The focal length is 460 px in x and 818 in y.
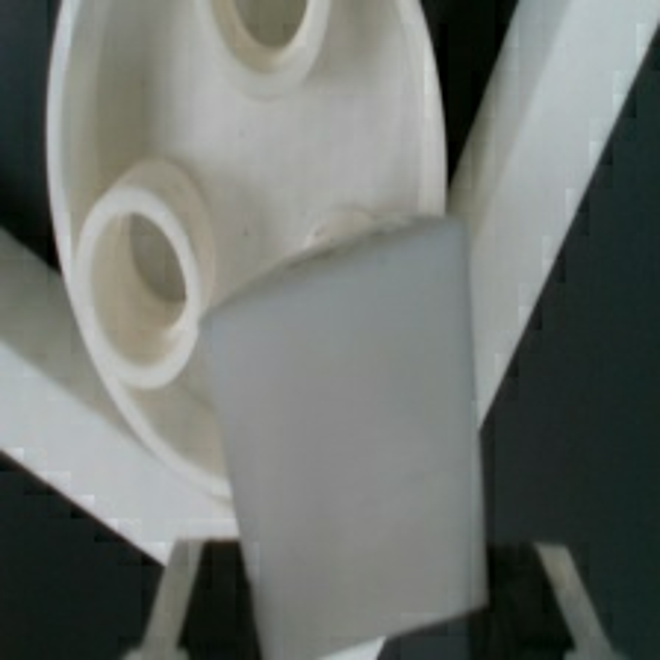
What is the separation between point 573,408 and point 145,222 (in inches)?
5.97

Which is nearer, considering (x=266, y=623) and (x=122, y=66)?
(x=266, y=623)

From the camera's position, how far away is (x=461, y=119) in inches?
5.63

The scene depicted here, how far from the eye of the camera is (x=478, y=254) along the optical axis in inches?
4.82

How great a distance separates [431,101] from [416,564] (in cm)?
6.9

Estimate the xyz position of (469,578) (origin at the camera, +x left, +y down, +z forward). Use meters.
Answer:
(-0.021, 0.022, 0.073)

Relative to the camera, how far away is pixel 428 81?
114 millimetres

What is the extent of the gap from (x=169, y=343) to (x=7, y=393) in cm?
4.6

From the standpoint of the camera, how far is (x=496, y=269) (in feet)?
0.41

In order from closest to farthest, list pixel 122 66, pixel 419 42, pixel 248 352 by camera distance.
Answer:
pixel 248 352, pixel 419 42, pixel 122 66

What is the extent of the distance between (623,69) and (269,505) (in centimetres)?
10.2

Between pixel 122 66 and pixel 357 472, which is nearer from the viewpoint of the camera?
pixel 357 472

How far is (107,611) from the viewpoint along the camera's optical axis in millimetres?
192

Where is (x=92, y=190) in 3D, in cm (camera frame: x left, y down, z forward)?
(6.9, -2.2, 13.3)

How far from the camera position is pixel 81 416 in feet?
0.45

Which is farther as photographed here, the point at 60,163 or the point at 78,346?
the point at 78,346

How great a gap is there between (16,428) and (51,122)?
55 millimetres

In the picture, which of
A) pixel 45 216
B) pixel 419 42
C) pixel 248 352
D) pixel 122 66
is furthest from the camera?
pixel 45 216

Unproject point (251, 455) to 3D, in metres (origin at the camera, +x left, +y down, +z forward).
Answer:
(0.012, 0.011, 0.068)

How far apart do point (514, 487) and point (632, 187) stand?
7.2cm

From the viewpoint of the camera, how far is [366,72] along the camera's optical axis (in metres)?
0.13

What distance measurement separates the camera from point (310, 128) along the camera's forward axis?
0.14 m

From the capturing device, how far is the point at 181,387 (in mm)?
149
